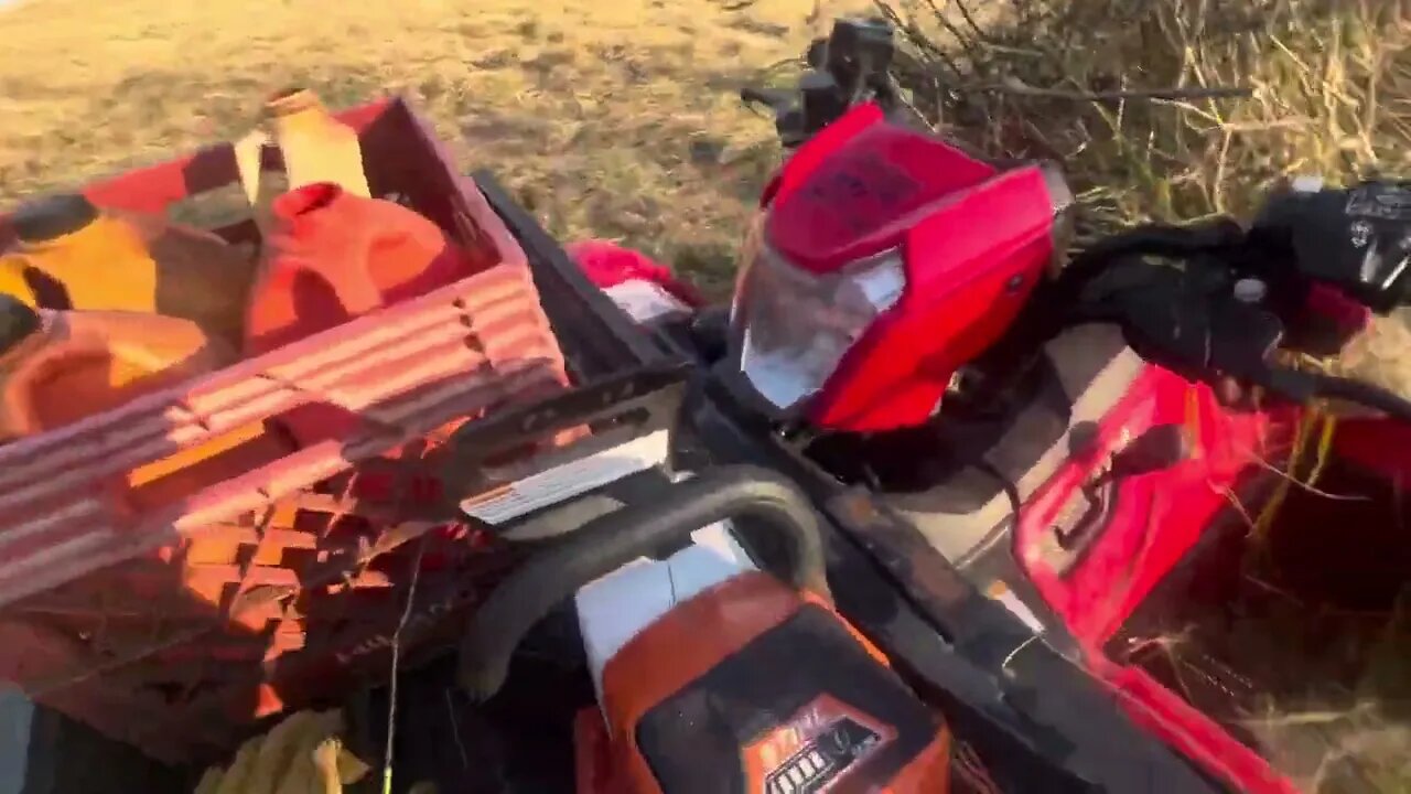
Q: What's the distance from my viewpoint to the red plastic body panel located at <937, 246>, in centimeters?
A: 142.9 cm
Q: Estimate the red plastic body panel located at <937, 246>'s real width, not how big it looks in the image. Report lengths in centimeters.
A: 22.5 cm
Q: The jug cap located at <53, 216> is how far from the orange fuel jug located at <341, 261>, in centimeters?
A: 23.8 cm
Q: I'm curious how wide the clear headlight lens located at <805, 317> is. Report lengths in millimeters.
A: 163 mm
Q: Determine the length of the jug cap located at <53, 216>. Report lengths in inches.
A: 2.5 in
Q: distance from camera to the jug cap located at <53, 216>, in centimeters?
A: 135.7 cm
